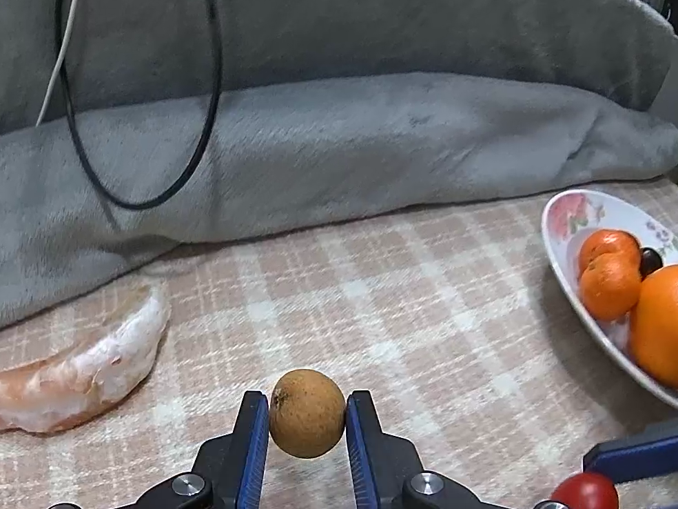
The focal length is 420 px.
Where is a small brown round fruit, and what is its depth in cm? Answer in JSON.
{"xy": [306, 404], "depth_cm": 11.9}
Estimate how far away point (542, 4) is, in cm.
23.2
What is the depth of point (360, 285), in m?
0.214
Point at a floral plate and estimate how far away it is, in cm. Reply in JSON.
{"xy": [574, 214], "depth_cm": 24.0}
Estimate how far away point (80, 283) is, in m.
0.186
